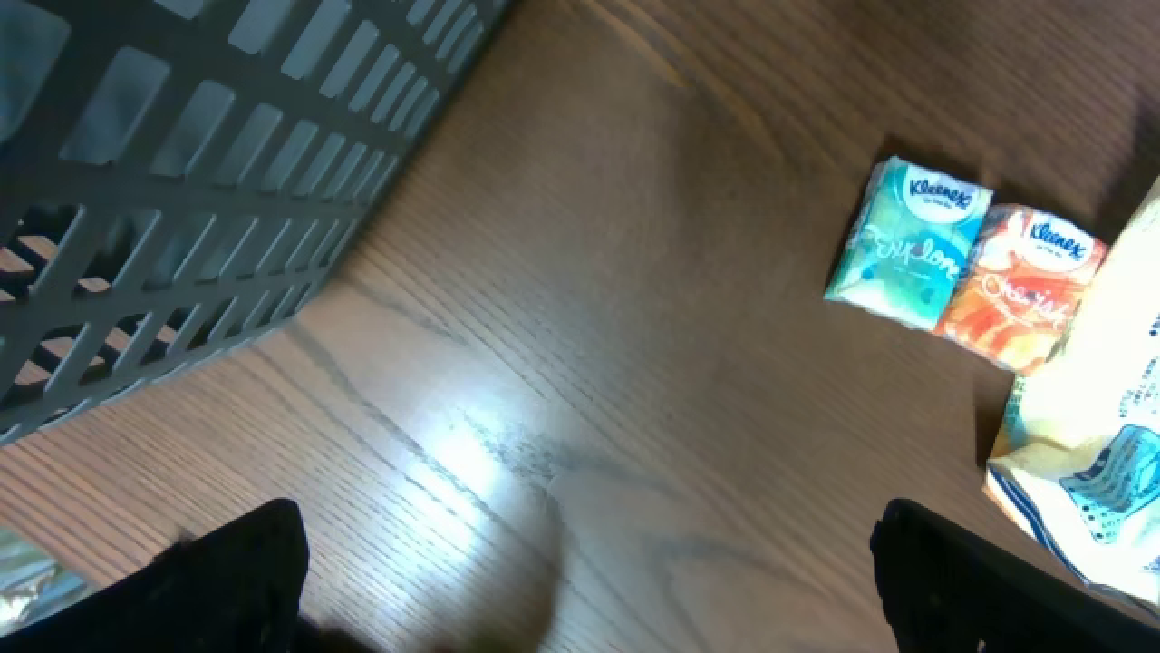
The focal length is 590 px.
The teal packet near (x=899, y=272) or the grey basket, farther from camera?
The teal packet.
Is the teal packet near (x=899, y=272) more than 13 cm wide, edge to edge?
No.
